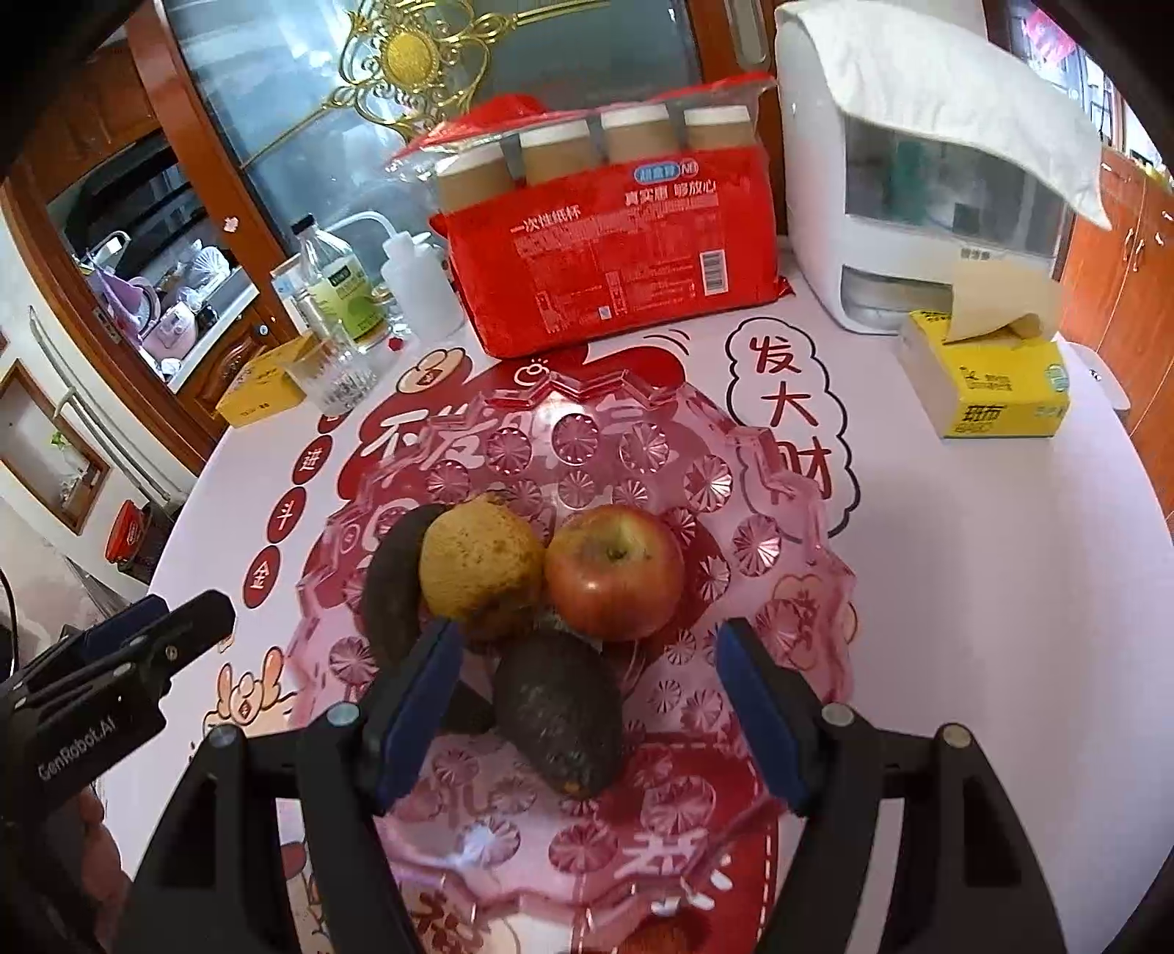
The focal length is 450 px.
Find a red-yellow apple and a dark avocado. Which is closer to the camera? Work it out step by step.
Red-yellow apple: at (613, 561), depth ≈ 19.4 cm
Dark avocado: at (556, 693), depth ≈ 17.0 cm
Depths: 17.0 < 19.4
Answer: dark avocado
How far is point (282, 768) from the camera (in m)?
0.057
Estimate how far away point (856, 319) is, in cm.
30.5
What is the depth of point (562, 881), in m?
0.122
